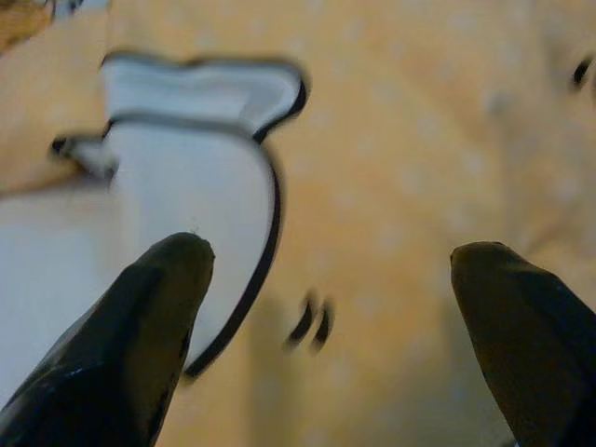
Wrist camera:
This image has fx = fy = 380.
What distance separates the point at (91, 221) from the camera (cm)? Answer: Approximately 19.7 centimeters.
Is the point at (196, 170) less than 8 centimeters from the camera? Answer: No
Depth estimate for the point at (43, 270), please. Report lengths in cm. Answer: Estimated at 18.8 centimeters.
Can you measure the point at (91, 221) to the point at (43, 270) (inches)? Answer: 1.3 inches or so.
